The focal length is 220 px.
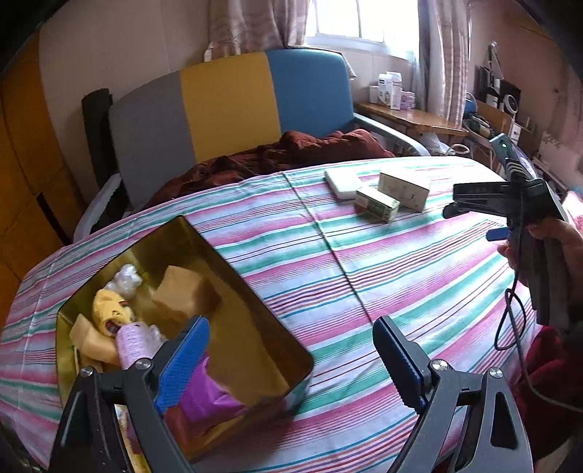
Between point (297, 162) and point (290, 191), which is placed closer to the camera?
point (290, 191)

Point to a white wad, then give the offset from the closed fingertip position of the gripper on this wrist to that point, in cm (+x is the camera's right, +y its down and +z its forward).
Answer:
(127, 278), offset (-22.3, -0.1, 11.7)

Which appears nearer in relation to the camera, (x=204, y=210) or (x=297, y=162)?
(x=204, y=210)

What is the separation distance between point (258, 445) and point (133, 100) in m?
1.16

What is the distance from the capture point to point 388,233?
323 mm

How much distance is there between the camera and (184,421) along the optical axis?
129mm

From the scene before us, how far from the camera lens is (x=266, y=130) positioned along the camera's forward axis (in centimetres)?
84.9

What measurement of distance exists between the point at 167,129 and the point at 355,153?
764mm

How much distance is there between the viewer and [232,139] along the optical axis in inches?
32.86

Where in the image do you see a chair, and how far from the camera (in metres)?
(226, 106), 0.750 metres

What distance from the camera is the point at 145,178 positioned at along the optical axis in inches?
31.99

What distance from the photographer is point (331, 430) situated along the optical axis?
14.7 cm

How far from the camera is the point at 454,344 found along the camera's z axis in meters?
0.18

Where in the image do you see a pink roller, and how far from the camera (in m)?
(133, 342), 0.183 m

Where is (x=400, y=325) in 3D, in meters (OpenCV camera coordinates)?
(0.120, 0.077, 0.214)

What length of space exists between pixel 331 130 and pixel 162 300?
3.283 ft

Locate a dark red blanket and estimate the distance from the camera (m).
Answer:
[291,153], 0.716 m

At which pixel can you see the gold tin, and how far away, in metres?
(243,327), 0.232 metres

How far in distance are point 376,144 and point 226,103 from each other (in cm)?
63.3

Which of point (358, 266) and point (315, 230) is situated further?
point (315, 230)

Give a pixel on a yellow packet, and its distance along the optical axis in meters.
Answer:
(109,309), 0.189 meters

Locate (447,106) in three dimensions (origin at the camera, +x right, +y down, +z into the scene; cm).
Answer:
(111.9, -104.9, 102.1)

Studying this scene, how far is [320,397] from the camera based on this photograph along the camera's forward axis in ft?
0.56
